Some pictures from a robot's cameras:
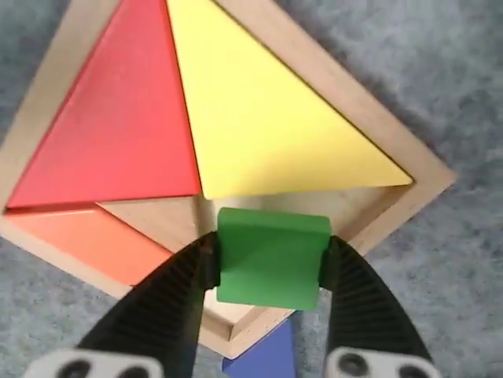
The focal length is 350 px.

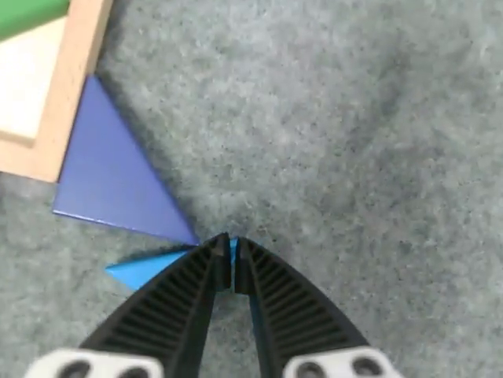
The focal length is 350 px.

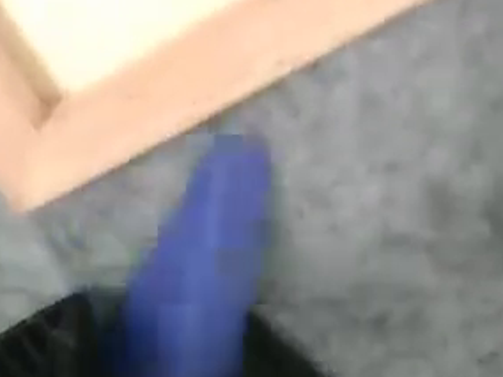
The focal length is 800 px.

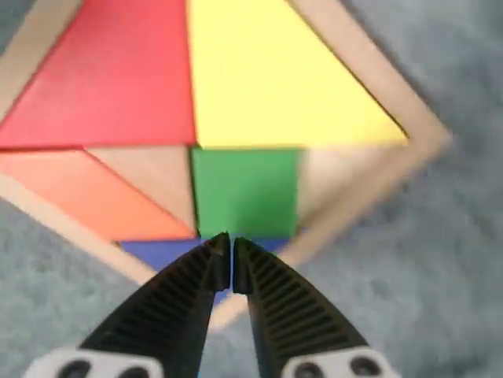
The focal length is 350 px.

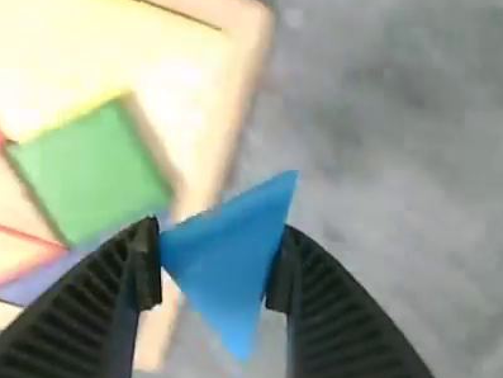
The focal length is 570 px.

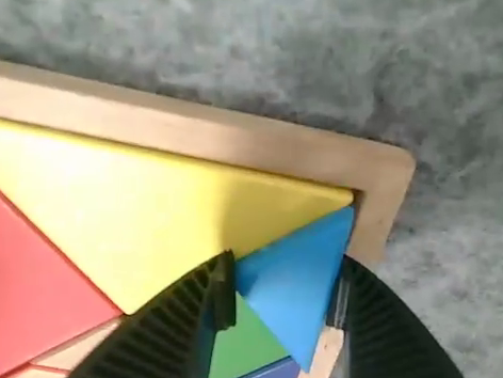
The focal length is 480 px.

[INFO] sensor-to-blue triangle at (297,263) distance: 12 cm
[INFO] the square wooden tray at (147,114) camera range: 11 cm
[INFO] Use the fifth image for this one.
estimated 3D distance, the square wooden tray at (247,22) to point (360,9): 3 cm
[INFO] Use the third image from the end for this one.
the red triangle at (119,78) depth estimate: 11 cm
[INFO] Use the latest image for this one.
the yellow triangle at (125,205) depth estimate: 12 cm
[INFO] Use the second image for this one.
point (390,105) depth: 14 cm
